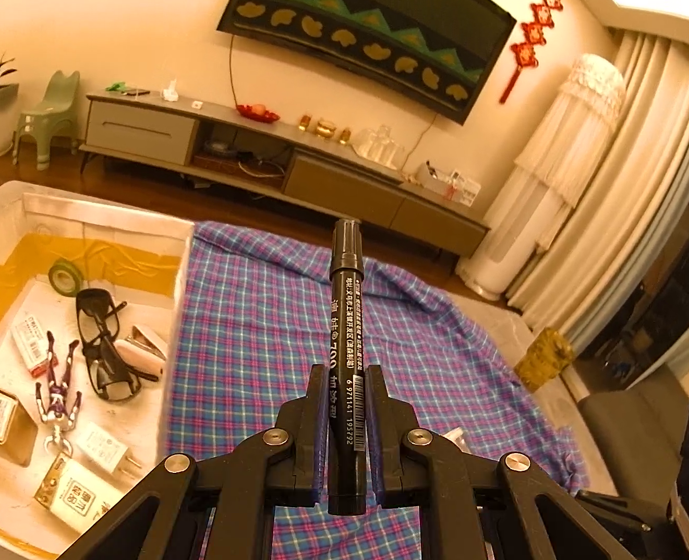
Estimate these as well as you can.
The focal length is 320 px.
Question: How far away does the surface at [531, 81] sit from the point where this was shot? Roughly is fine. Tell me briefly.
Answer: Around 1.5 metres.

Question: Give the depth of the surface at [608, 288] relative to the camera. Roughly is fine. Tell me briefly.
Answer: Roughly 1.3 metres from the viewpoint.

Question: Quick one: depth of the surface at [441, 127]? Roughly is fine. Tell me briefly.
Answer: Around 1.7 metres.

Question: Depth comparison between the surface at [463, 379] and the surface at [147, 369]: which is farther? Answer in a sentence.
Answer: The farther one is the surface at [463, 379].

